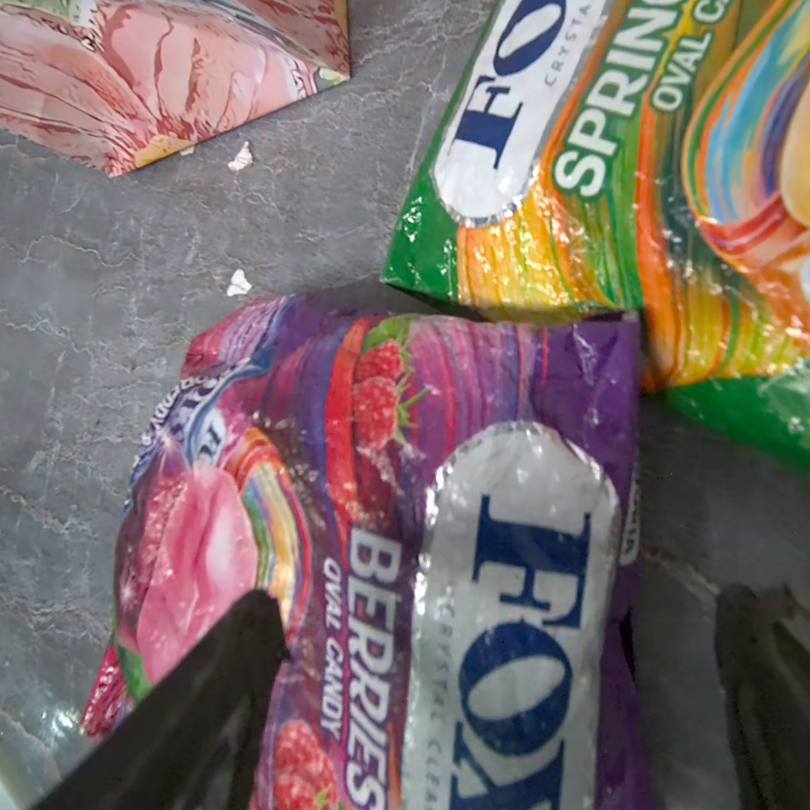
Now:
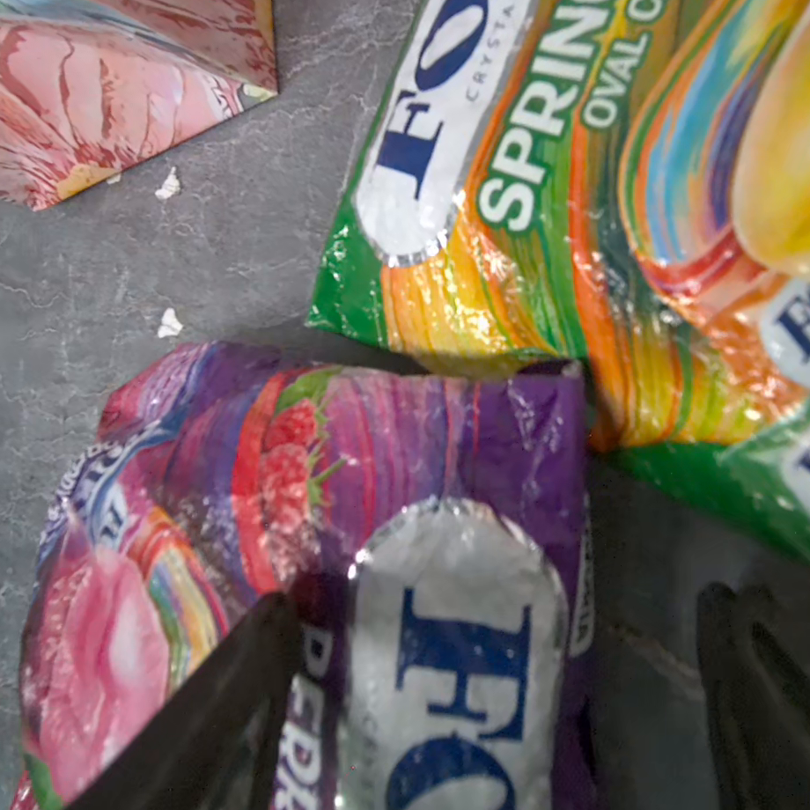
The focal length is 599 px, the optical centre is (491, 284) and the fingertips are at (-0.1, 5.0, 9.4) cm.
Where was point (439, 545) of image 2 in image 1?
[512, 460]
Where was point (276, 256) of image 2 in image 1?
[344, 224]
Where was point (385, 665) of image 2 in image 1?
[462, 560]
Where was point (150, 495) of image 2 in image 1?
[248, 417]
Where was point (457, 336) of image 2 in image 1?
[524, 290]
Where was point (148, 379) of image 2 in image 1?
[229, 326]
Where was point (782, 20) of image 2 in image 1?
out of view
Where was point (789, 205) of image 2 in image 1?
out of view
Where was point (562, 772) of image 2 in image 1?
[608, 664]
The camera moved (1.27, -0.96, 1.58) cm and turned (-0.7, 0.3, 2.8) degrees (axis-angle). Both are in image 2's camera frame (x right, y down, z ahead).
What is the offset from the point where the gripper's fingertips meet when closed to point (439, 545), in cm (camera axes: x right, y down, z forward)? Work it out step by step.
In image 1: (512, 460)
Lens distortion: small
With the camera's turn undone = (512, 460) rotated by (0.7, -0.3, -2.8) degrees = (517, 451)
Parallax in y = 451 - 545 = -94 px
Pixels from centre = 451 - 284 = 167 px
Depth = (focal length · move down - pixels from centre · move ahead) / parallax = (599 · (-0.96) - 167 · 1.58) / (-94) = (-575.04 - 263.86) / (-94) = -838.9 / (-94) = 8.9 cm
Right of the camera ≈ -0.8 cm
Down from the camera ≈ 3.6 cm
Offset = (right, down, depth) - fingertips = (-0.8, 3.6, 8.9) - (-0.1, 5.0, 9.4) = (-0.7, -1.4, -0.5) cm
Would the fingertips close on that exact spot? maybe
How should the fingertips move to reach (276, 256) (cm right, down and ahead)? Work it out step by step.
In image 1: (344, 224)
Lens distortion: small
With the camera's turn undone = (344, 224) rotated by (0.7, -0.3, -2.8) degrees = (338, 224)
Parallax in x = 338 - 276 = 62 px
Pixels from centre = 338 - 491 = -153 px
Depth = (focal length · move right - pixels from centre · move ahead) / parallax = (599 · 1.27 - (-153) · 1.58) / 62 = (760.73 - (-241.74)) / 62 = 1002.47 / 62 = 16.2 cm
Right of the camera = (x - centre x) · depth / focal length = (276 - 491) · 16.2 / 599 = -5.8 cm
Down from the camera = (y - centre y) · depth / focal length = (256 - 284) · 16.2 / 599 = -0.8 cm
Offset = (right, down, depth) - fingertips = (-5.8, -0.8, 16.2) - (-0.1, 5.0, 9.4) = (-5.7, -5.8, 6.8) cm
Would the fingertips close on that exact spot? no
